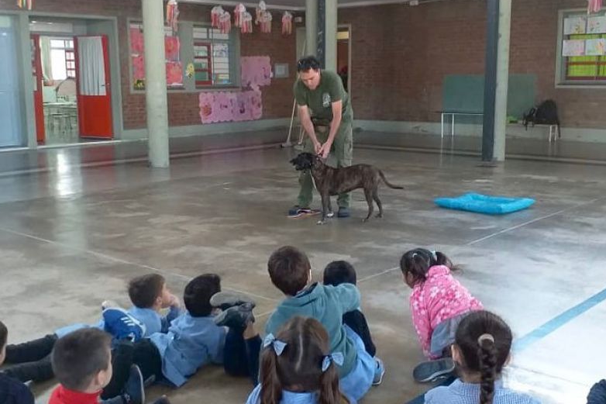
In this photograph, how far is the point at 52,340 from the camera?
343 centimetres

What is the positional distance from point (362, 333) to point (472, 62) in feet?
43.8

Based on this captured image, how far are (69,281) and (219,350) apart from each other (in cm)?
188

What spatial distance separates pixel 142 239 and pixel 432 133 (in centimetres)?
1121

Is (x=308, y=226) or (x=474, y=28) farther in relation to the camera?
(x=474, y=28)

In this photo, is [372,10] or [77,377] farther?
[372,10]

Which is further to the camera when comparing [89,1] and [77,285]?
[89,1]

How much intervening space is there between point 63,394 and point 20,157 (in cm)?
1072

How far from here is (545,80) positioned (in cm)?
1445

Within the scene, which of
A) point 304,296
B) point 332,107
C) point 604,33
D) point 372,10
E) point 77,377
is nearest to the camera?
point 77,377

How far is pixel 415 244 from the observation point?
5835 mm

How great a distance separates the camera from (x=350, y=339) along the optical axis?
3.11 metres

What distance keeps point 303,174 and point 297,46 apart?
12480mm

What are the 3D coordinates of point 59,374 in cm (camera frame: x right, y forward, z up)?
(-78, 225, -55)

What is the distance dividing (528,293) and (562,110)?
10829 millimetres

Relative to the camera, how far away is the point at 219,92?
16936 millimetres

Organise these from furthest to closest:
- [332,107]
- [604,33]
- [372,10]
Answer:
1. [372,10]
2. [604,33]
3. [332,107]

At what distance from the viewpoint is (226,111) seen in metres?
17.2

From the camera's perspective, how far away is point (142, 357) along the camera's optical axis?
3.15 metres

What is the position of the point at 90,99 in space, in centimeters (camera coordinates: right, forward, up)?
(-465, 1529, 224)

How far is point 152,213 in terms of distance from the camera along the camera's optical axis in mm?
7111

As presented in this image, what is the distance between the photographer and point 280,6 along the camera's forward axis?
17442mm

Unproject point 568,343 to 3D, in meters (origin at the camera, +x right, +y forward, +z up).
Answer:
(1.37, 3.63, -0.73)
